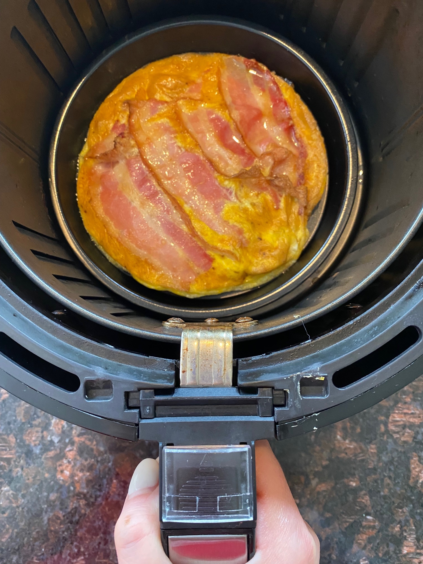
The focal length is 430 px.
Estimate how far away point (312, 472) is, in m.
0.235
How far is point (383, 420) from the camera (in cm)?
23.9
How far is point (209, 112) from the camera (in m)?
0.239
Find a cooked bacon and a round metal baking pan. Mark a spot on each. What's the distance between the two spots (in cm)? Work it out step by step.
Cooked bacon: pixel (147, 215), depth ≈ 23.5 cm
Round metal baking pan: pixel (207, 43), depth ≈ 25.6 cm
Gap across the image ≈ 11.0 cm
Depth gap = 25.6 - 23.5 = 2.1 cm
Total distance = √(gap across the image² + depth gap²) = √(11.0² + 2.1²) = 11.2 cm
